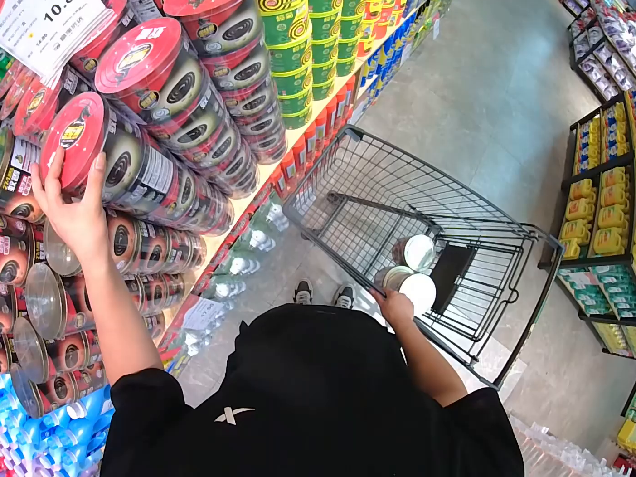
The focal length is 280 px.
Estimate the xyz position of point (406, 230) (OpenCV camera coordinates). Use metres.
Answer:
(0.362, -0.034, 1.104)

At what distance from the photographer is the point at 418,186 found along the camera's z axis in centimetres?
92.8

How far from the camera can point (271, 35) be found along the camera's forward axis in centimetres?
43.0

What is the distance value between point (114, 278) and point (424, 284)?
89.0 centimetres

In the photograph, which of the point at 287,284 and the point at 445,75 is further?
the point at 445,75

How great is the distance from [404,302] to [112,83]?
73.4 cm

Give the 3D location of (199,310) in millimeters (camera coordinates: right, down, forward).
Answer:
(-401, 245, 861)

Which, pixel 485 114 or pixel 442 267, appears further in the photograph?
pixel 485 114

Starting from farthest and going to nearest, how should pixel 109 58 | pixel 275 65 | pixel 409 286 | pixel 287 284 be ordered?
pixel 287 284 → pixel 409 286 → pixel 275 65 → pixel 109 58

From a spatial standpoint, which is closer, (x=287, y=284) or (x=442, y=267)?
(x=442, y=267)

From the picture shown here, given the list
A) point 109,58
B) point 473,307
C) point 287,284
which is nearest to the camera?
point 109,58

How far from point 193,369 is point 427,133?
207.5 cm

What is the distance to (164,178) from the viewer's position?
15.40 inches

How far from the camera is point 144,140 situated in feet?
1.058

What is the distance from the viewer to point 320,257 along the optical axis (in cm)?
151.1

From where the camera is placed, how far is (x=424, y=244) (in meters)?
1.007

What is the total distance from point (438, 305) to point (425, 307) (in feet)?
0.159

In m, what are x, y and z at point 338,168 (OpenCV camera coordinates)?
(0.083, -0.271, 1.059)

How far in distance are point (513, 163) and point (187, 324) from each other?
2102 millimetres

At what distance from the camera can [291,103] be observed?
0.703m

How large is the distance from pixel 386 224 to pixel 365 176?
0.210 m

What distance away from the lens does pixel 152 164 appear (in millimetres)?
347

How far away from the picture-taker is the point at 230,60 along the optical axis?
1.236 ft
